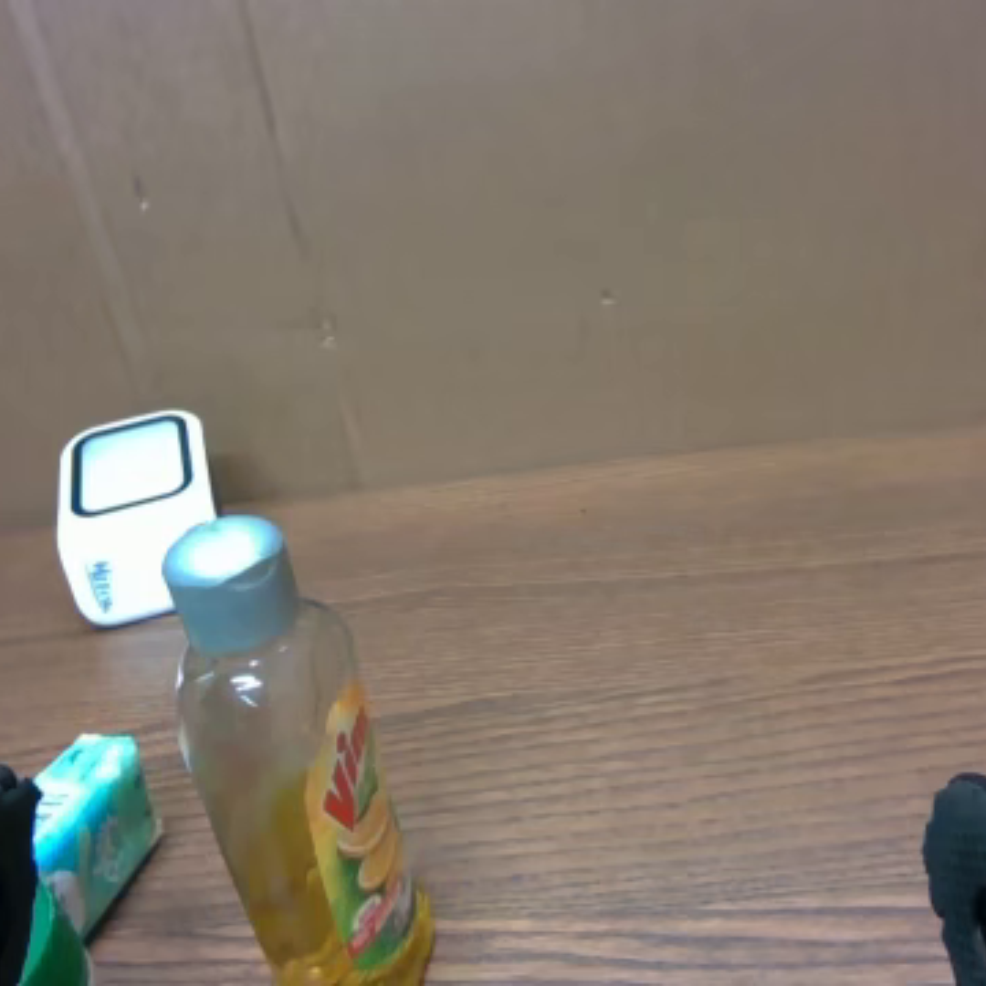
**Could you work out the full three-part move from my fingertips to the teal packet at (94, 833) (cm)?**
left 15 centimetres, then down 18 centimetres, then forward 17 centimetres

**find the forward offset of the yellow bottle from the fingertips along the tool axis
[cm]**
11 centimetres

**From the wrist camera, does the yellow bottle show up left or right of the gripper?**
left

